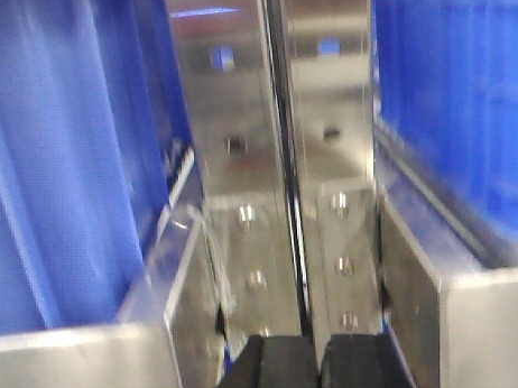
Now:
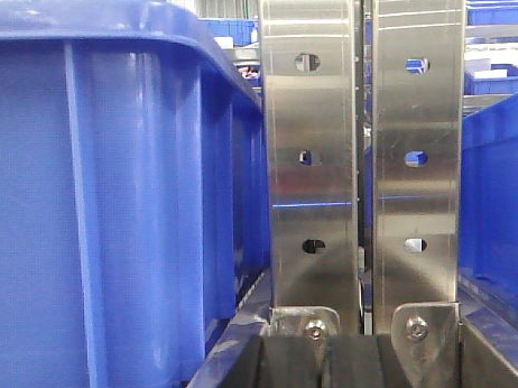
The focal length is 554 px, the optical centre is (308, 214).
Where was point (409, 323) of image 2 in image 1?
[334, 201]
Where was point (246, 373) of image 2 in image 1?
on the gripper
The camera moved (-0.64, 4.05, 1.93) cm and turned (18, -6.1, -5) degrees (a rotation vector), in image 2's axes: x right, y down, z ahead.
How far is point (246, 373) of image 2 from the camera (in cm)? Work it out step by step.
Same point in image 1: it moves with the camera, so can't triangulate
Estimated depth ≈ 9.5 cm
